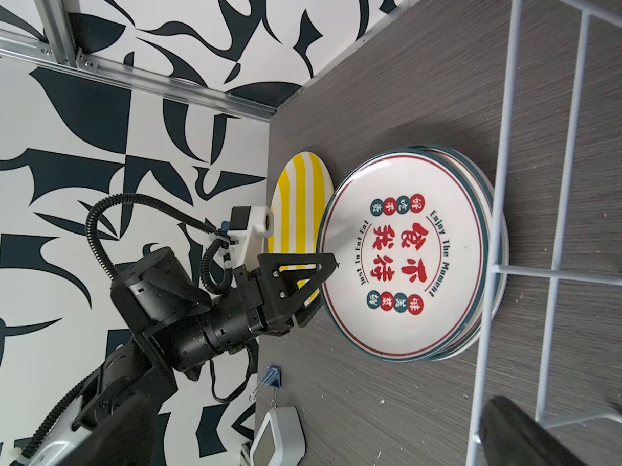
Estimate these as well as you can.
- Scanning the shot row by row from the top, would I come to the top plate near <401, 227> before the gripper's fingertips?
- Yes.
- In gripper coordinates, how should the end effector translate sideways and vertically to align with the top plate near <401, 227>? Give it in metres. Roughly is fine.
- 0.08 m right, then 0.09 m down.
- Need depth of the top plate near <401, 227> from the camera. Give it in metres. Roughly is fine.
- 0.37 m.
